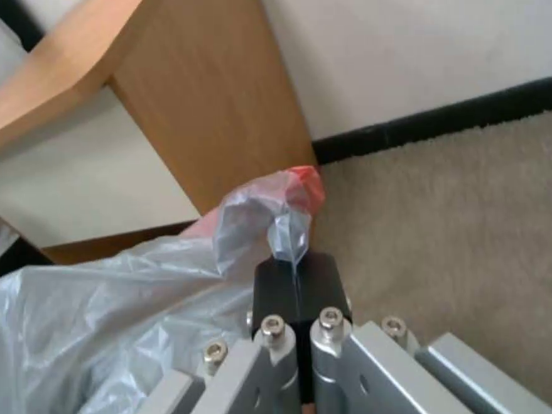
From this vantage point, how far off is the spot at x=458, y=73? 20.4 inches
Compare the depth of the spot at x=281, y=282 and the spot at x=545, y=332. Which is farther? The spot at x=545, y=332
Tell me if the spot at x=526, y=161 is nearer to the camera than 32 inches. Yes
I need the actual distance from the spot at x=458, y=73 to the spot at x=432, y=59, not the on-screen one. 2.0 inches
Please determine how far apart the spot at x=526, y=161 and the spot at x=107, y=117 are. 24.0 inches
Checking: how far is the spot at x=432, y=59 from my camera right now? 20.2 inches
